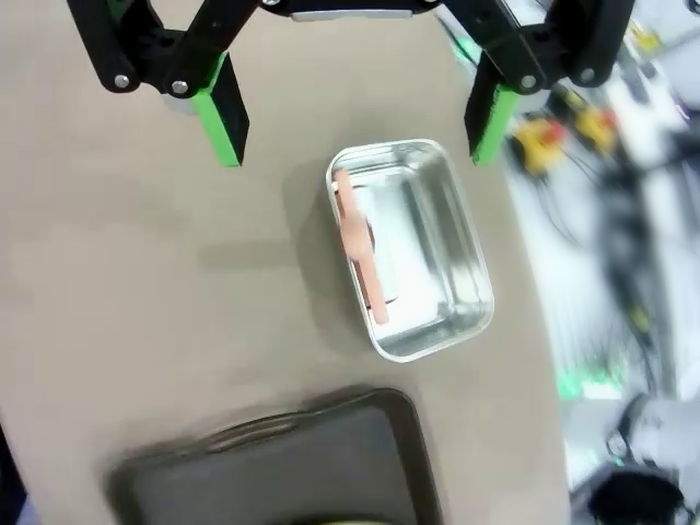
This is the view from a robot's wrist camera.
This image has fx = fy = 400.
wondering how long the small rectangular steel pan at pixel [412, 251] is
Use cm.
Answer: I'd guess 18.8 cm.
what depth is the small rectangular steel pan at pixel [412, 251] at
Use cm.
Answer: Depth: 40.0 cm.
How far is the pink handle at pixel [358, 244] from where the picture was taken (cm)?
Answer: It's roughly 31.5 cm from the lens.
